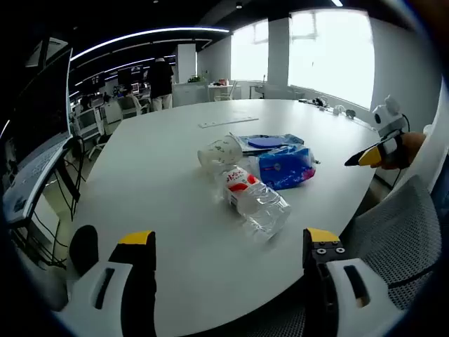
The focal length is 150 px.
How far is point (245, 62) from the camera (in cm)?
335.5
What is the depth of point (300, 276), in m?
0.140
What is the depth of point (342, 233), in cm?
18.3
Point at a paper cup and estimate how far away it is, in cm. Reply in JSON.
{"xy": [223, 151], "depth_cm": 31.1}
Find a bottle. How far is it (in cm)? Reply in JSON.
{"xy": [265, 210], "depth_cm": 19.9}
